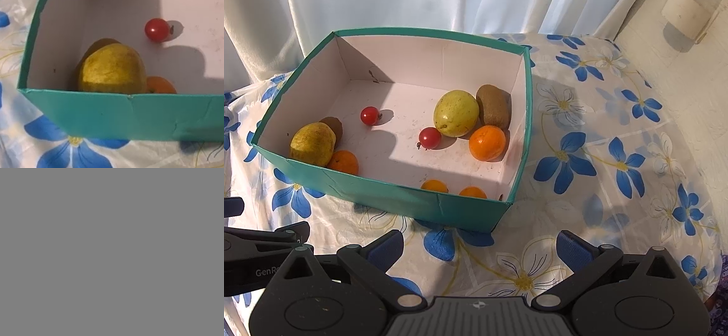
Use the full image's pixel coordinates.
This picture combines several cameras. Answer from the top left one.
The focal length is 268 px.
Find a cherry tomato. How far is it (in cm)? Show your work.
Pixel: (158, 29)
Edges: (148, 21), (166, 39)
Size in pixels = sqrt((166 - 148)^2 + (39 - 21)^2) = 25 px
Physical size ≈ 2.7 cm
Distance = focal length * physical size / size in pixels = 268 * 2.7 / 25 = 28.9 cm
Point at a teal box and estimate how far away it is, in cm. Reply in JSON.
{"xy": [182, 119], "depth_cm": 18.4}
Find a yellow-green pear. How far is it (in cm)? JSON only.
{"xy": [111, 68], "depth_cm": 19.7}
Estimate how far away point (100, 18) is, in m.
0.316
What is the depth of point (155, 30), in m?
0.272
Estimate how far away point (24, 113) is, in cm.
28.7
